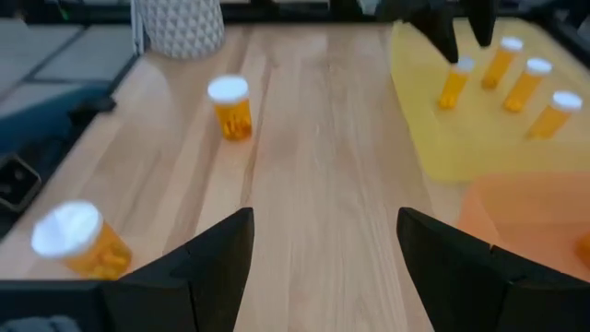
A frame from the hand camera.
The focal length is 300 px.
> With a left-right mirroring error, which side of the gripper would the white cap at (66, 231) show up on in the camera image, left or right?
Right.
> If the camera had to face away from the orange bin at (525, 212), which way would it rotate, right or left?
Left.
